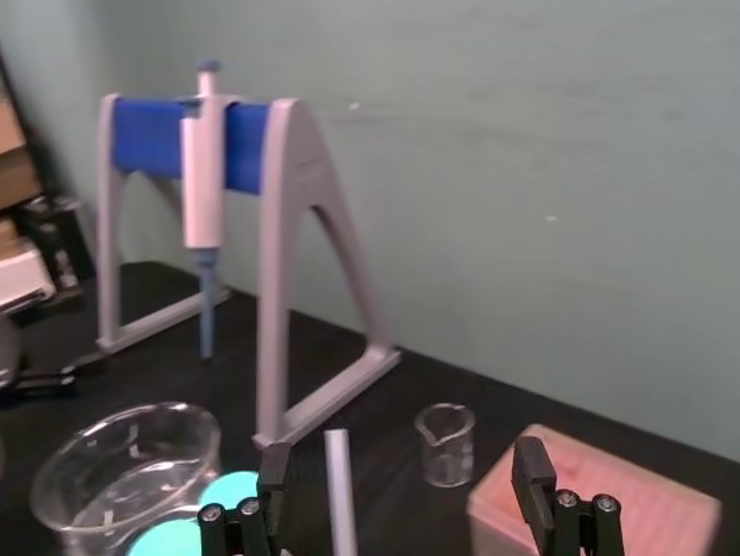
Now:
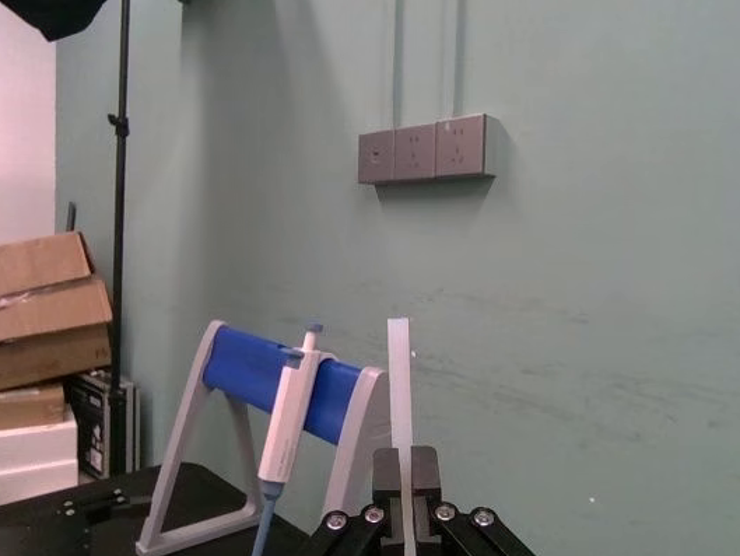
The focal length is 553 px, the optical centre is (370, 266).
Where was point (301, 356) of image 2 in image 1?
[199, 103]
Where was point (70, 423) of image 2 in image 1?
[29, 253]
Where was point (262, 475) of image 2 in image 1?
[189, 243]
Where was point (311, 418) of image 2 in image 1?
[232, 174]
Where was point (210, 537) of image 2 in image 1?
[174, 320]
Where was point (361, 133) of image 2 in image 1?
out of view
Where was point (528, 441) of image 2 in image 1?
[483, 173]
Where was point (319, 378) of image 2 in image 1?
[231, 128]
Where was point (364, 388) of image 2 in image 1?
[277, 124]
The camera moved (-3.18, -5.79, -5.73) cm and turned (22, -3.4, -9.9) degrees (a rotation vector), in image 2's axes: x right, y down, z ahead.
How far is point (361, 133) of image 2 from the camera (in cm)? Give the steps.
Match in image 1: out of view, so can't triangulate
Depth ~ 99.9 cm
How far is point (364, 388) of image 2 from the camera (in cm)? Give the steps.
Match in image 1: (277, 124)
Lens distortion: small
With the camera's turn undone = (277, 124) rotated by (-22, 3.4, 9.9) degrees = (319, 328)
Shift in y = 328 - 388 = -60 px
Pixels from centre = 328 - 266 = 62 px
Depth = (focal length * move down - pixels from centre * move ahead) / shift = (553 * (-5.79) - 62 * (-5.73)) / (-60) = (-3201.87 - (-355.26)) / (-60) = -2846.61 / (-60) = 47.4 cm
